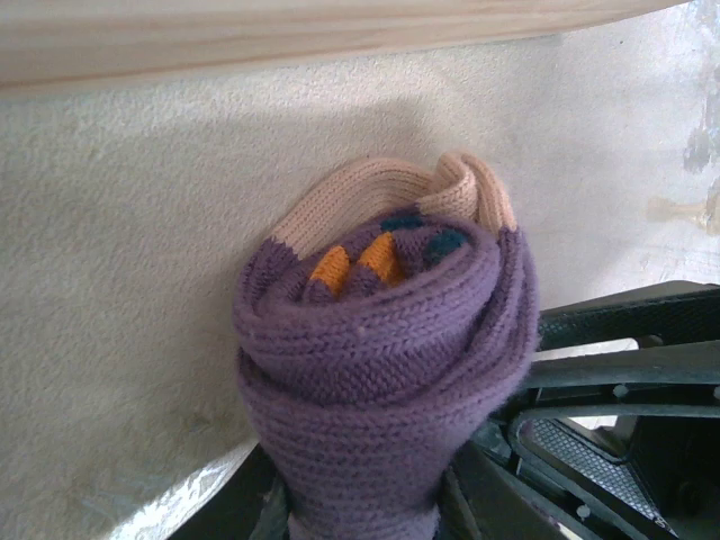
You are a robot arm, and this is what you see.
is the spot at (x=178, y=417) behind the spot at (x=601, y=276) depth-wise
Options: No | Yes
=> No
is the spot at (x=291, y=473) behind the spot at (x=581, y=140) depth-wise
Options: Yes | No
=> No
is the spot at (x=357, y=144) behind the spot at (x=87, y=141) depth-wise
Options: Yes | No
=> Yes
How far back from the lens is the spot at (x=534, y=435)?
Options: 24.7 cm | 11.6 cm | 5.4 cm
=> 11.6 cm
Straight-line distance, the spot at (x=581, y=140) to the spot at (x=357, y=144)?
Options: 18.9 cm | 35.2 cm | 65.4 cm | 10.2 cm
=> 10.2 cm
I'd like to know the distance between the spot at (x=534, y=435) and the spot at (x=87, y=141).
Options: 12.1 cm | 36.0 cm | 20.9 cm | 62.2 cm
=> 12.1 cm
